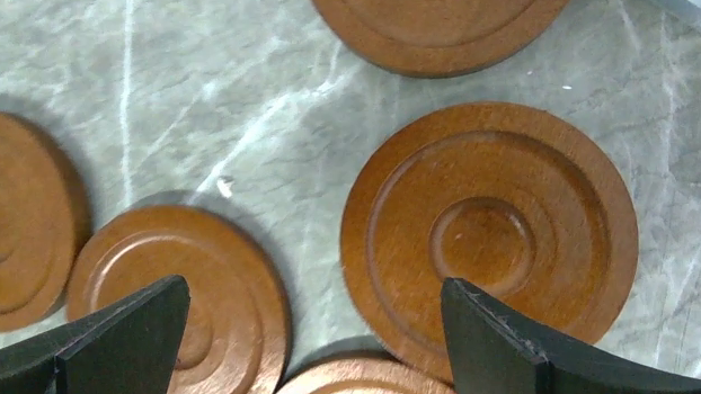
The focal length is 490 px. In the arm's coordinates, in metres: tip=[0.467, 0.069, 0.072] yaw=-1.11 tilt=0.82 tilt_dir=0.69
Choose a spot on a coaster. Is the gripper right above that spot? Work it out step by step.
Coaster: at (490, 203)
Where the gripper would land: (350, 262)
Error right in the picture ≈ 0.054 m
Error up in the picture ≈ 0.024 m
Picture right, in the arm's axes = (cos(yaw), sin(yaw)) = (cos(-1.11), sin(-1.11)) = (0.445, -0.896)
Picture up, in the arm's axes = (-sin(yaw), cos(yaw)) = (0.896, 0.445)
Move = error right * picture right + error up * picture up = 0.054 * (0.445, -0.896) + 0.024 * (0.896, 0.445) = (0.046, -0.038) m
Goal = tip + move = (0.467, 0.069) + (0.046, -0.038) = (0.513, 0.031) m
Distance to move = sqrt(0.046^2 + (-0.038)^2) = 0.060 m
Lined up (within 0.02 m)? 0.060 >= 0.02, so no
